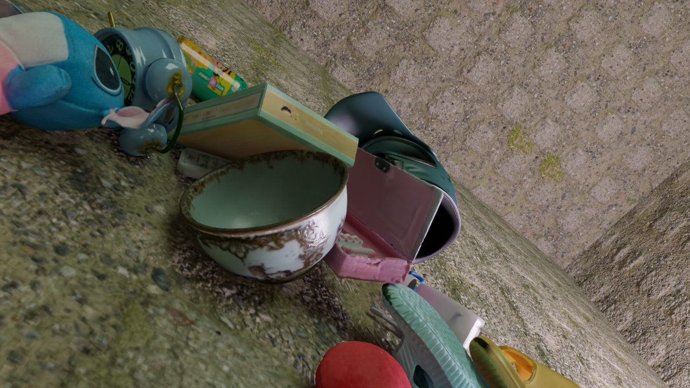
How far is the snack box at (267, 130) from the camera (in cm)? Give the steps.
Edge pixels: (180, 130), (358, 142)
Actual size ~ 21.1 cm
Size in pixels = sqrt((358 - 180)**2 + (142 - 130)**2) = 178 px
Focal length ~ 490 px
Distance from the camera = focal length * actual size / size in pixels = 490 * 21.1 / 178 = 58.1 cm
